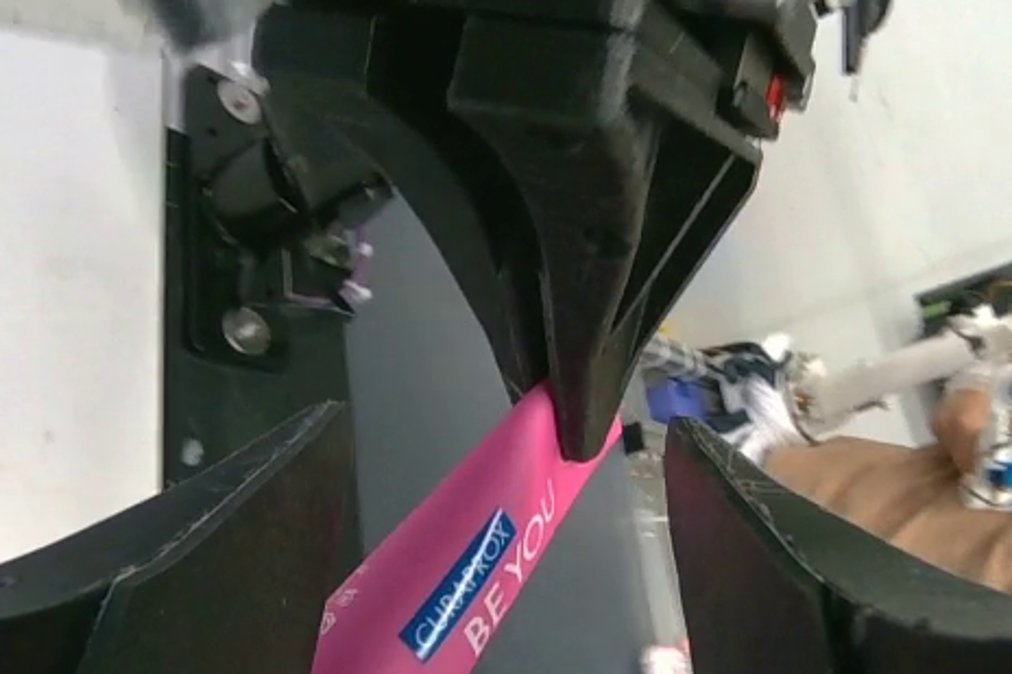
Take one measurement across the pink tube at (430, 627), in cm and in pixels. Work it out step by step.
True size: about 2.9 cm
Edge pixels: (347, 578), (478, 656)
Size in the image = sqrt((478 - 347)^2 + (656 - 578)^2) = 152 px
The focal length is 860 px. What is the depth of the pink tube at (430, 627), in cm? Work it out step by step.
Distance = focal length * true size / size in the image = 860 * 2.9 / 152 = 16.4 cm
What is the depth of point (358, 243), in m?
0.62
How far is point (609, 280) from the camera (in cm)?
15.1
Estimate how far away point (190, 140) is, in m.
0.52
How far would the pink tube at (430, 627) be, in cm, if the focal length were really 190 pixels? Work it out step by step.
Distance = focal length * true size / size in the image = 190 * 2.9 / 152 = 3.6 cm
